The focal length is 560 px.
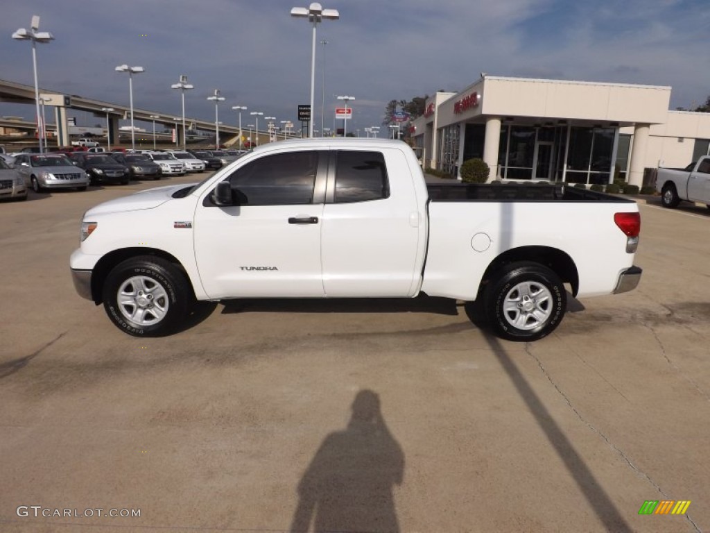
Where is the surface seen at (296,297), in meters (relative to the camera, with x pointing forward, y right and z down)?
(5.51, -0.58, 0.30)

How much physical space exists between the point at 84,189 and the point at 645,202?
22824 mm

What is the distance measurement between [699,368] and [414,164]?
3.26 metres

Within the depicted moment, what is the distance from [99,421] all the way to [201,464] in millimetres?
1031

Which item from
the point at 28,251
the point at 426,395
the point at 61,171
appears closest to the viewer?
the point at 426,395

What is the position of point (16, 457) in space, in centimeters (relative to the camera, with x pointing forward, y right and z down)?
(355, -216, 122)

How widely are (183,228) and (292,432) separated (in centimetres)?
241

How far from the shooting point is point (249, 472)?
135 inches

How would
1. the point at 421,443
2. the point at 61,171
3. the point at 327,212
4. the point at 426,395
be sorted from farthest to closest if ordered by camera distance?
the point at 61,171
the point at 327,212
the point at 426,395
the point at 421,443

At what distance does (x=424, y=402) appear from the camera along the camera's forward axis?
171 inches

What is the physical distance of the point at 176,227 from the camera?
5.32m

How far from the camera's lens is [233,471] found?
3.43 metres

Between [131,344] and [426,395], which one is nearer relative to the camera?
[426,395]

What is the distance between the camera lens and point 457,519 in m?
3.02

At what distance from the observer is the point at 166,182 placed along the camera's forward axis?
30.5 m

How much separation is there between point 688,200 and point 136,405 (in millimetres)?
19676

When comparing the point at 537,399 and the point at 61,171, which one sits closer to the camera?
the point at 537,399

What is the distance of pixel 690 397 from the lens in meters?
4.53

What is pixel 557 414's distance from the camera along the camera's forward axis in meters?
4.19

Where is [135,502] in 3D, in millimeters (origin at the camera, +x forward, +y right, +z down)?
(3131, -1232, 1326)

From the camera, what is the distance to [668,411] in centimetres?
427

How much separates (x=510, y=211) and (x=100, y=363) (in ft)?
13.4

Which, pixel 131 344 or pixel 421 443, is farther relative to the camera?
pixel 131 344
